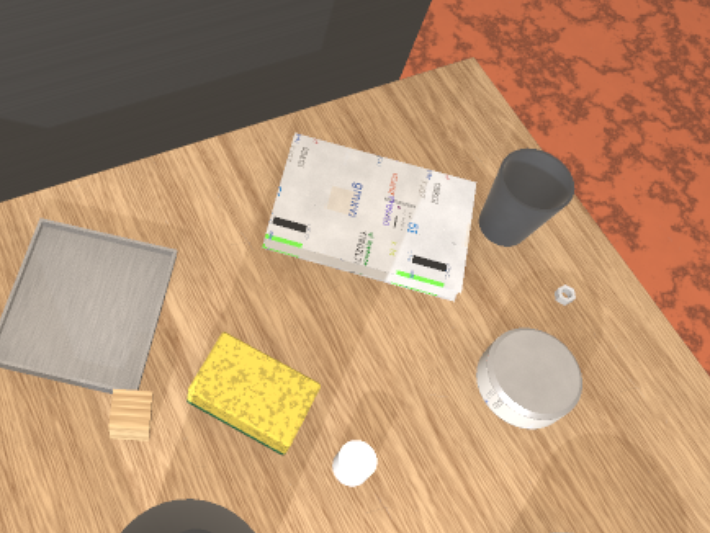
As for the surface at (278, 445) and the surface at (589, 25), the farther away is the surface at (589, 25).
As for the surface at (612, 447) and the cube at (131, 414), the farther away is the surface at (612, 447).
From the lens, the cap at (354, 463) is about 66.7 cm away.
